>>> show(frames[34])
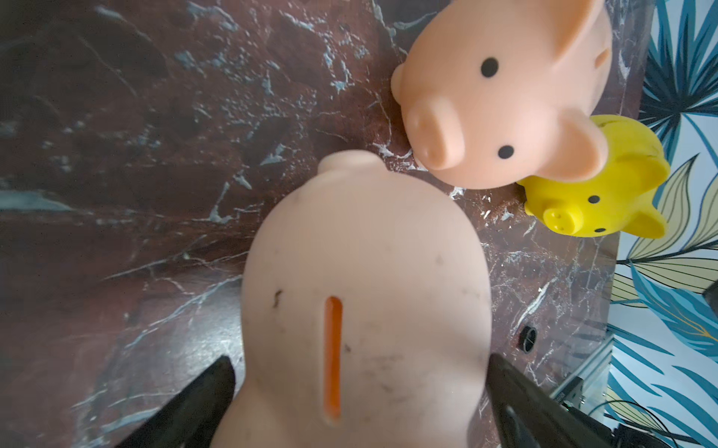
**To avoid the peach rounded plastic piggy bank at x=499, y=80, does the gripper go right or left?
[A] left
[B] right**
[A]

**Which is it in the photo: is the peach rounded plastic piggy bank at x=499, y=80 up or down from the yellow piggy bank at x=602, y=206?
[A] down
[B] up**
[B]

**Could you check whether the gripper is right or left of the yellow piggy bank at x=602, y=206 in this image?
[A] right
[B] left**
[B]

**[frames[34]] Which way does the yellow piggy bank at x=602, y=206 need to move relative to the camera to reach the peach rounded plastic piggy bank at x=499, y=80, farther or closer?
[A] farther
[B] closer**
[B]

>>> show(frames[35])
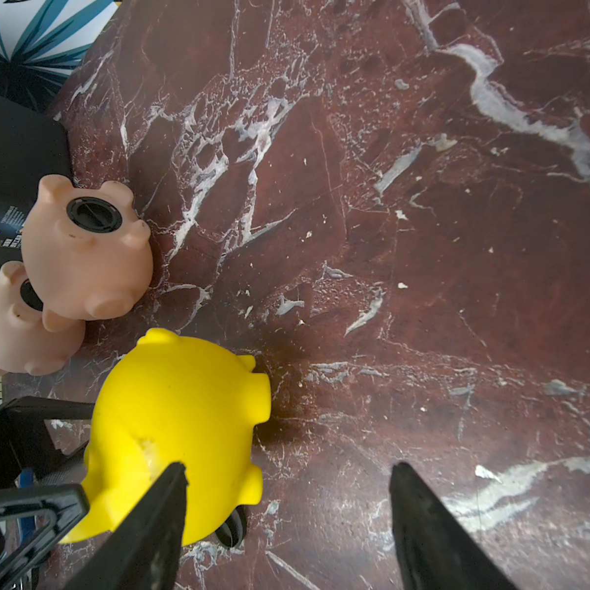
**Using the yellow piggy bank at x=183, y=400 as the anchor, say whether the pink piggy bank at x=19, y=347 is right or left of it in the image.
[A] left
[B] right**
[A]

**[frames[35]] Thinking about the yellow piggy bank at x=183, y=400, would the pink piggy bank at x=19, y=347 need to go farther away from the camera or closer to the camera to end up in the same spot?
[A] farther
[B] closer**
[B]

